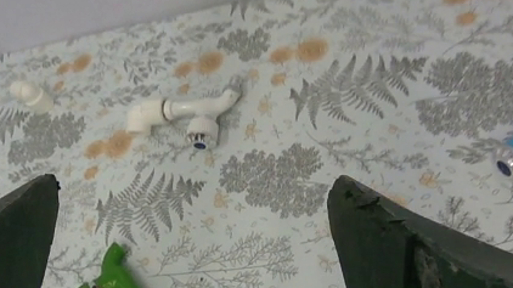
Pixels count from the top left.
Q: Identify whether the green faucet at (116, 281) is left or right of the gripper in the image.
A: left
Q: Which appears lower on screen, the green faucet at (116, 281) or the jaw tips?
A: the green faucet at (116, 281)
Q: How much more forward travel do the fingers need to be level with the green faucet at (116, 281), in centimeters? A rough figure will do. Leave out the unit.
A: 12
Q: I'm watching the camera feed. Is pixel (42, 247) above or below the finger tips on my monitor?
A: below
